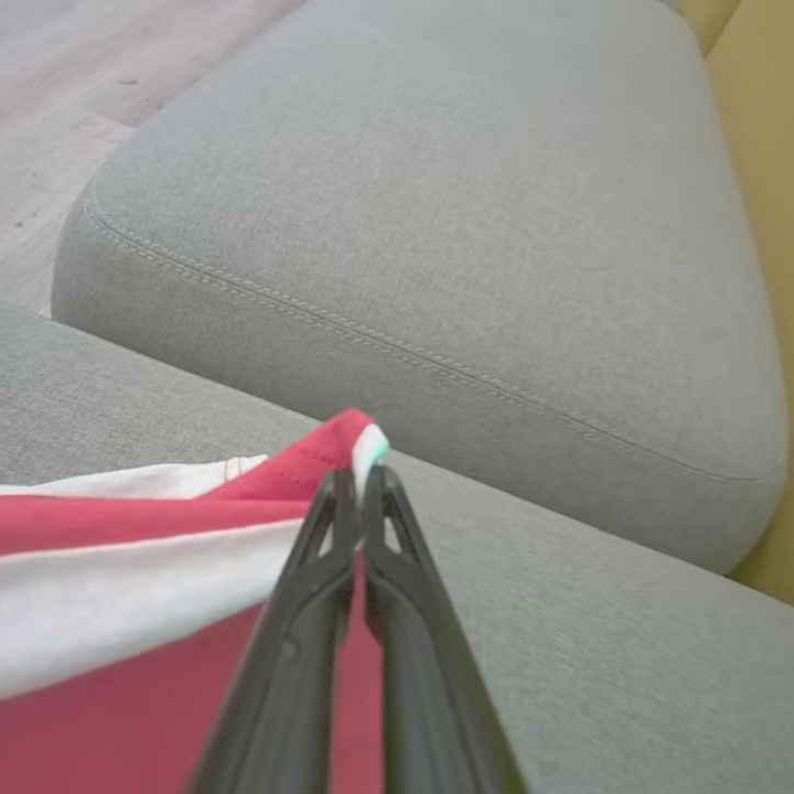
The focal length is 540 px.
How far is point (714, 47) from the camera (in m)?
0.93
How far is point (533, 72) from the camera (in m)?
0.54
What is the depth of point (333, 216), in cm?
36.3
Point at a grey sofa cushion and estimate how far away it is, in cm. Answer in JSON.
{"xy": [412, 229], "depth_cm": 36.8}
